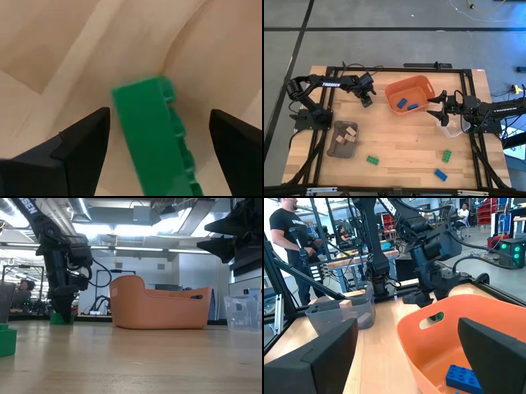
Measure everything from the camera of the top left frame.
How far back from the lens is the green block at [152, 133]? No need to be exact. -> 0.11 m
